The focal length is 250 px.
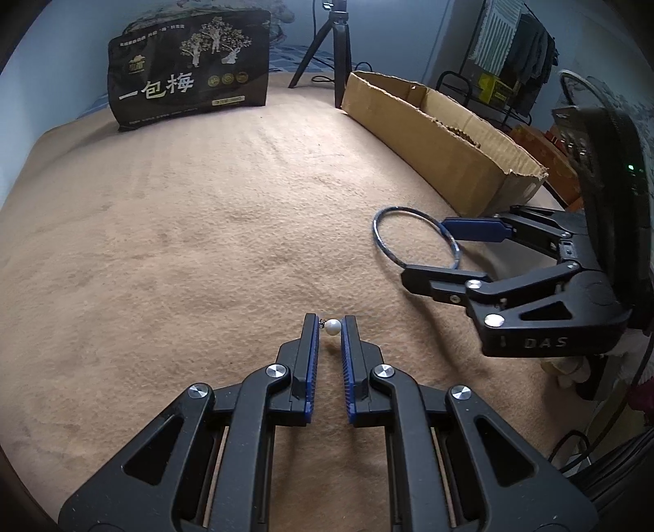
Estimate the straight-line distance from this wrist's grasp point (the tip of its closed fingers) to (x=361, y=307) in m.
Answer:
0.023

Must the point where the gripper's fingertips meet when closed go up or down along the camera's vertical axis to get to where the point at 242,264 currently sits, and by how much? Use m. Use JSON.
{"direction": "up", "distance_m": 0.031}

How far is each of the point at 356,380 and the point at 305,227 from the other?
11.2 centimetres

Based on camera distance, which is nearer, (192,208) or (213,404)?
(213,404)

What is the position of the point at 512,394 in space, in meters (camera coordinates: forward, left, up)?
(0.116, -0.123, -0.091)

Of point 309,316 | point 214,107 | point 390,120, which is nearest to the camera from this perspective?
point 309,316

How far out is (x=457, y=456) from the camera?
0.046 m

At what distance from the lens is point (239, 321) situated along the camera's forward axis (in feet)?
0.403

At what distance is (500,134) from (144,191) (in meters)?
0.433

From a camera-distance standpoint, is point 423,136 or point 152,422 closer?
point 152,422

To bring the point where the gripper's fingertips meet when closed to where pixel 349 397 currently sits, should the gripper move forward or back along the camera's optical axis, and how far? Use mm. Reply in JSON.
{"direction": "back", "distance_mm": 56}

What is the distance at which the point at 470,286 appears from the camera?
0.110 meters

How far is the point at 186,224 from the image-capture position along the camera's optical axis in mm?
155

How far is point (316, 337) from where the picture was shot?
10.3cm

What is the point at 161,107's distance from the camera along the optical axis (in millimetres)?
241

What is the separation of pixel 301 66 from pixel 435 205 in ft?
1.207

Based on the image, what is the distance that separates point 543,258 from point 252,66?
437 millimetres

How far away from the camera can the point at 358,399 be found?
7.4cm

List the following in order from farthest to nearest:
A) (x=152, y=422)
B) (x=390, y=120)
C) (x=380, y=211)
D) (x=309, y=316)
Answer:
(x=390, y=120)
(x=380, y=211)
(x=309, y=316)
(x=152, y=422)

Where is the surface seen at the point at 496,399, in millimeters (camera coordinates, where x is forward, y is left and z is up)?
(114, -106, -89)

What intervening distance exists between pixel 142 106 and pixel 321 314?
35.6 cm

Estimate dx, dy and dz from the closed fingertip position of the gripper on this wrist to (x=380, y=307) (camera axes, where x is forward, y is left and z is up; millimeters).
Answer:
(11, -30, 6)

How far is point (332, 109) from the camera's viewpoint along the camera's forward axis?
32.9cm

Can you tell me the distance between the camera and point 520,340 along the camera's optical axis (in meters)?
0.078

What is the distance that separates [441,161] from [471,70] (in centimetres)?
234.9

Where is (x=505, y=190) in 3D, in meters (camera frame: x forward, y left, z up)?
(0.172, -0.153, 0.059)

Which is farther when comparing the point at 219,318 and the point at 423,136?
the point at 423,136
